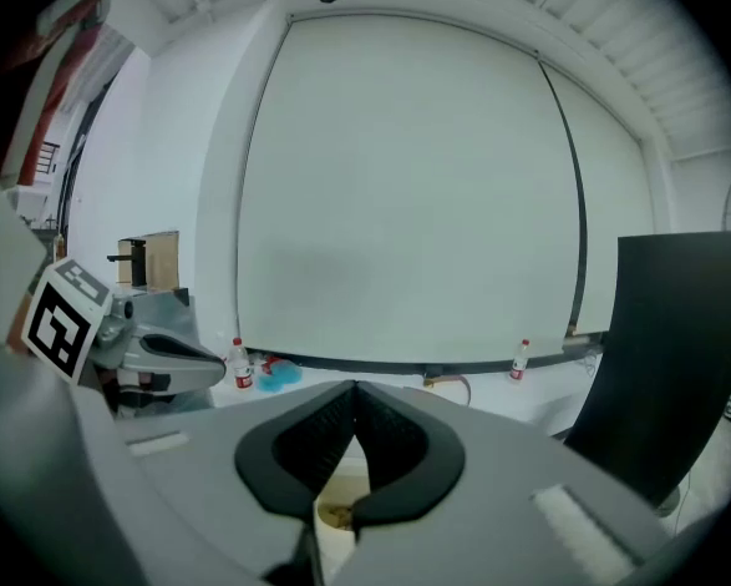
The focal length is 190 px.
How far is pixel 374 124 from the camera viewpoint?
60.0cm

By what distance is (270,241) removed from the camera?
0.688 metres

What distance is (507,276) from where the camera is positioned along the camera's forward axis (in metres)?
0.692

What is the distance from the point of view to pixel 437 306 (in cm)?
72.1

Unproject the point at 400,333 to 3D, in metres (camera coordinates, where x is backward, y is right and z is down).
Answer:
(-0.743, 0.141, 0.162)

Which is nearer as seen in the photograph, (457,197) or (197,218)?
(197,218)

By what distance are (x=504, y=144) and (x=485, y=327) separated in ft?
2.674

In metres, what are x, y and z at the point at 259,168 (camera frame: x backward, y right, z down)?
(-0.637, -0.439, -0.523)

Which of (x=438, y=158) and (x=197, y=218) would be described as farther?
(x=438, y=158)

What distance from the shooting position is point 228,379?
599 mm

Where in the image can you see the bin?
[331, 515]

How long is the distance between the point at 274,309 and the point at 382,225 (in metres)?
0.552

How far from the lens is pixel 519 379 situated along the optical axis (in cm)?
72.3

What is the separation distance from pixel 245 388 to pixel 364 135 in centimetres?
108.5

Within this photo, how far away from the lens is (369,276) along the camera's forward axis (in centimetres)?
70.5

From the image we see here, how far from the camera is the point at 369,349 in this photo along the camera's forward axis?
0.756 metres

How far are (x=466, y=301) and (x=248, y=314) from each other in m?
0.925
